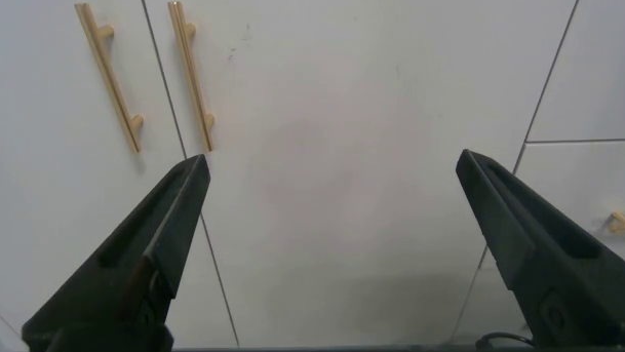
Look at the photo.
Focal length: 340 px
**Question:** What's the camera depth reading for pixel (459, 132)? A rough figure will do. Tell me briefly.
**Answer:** Approximately 362 millimetres.

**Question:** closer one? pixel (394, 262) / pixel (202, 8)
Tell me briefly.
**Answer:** Pixel (202, 8), I think.

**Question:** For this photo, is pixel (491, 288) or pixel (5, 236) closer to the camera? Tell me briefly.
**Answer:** Pixel (5, 236) is in front.

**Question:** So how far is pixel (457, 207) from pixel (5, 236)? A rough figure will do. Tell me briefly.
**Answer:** 607 millimetres or so.

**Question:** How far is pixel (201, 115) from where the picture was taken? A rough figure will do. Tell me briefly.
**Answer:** 326 millimetres or so.

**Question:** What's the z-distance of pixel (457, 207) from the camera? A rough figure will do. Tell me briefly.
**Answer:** It's roughly 425 millimetres from the lens.

